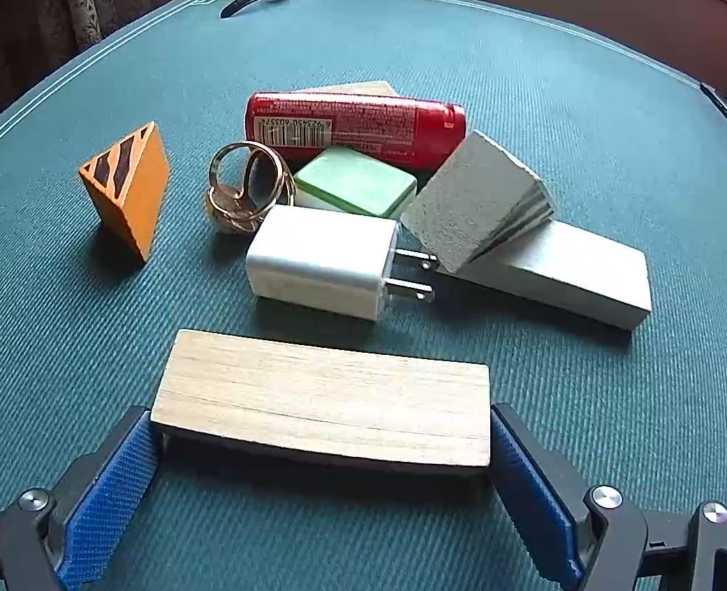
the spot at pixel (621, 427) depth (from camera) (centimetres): 12.1
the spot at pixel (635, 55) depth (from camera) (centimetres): 36.6
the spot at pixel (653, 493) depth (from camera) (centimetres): 10.8
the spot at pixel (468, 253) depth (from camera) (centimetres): 13.2
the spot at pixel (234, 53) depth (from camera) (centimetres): 27.2
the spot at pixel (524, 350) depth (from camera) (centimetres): 13.7
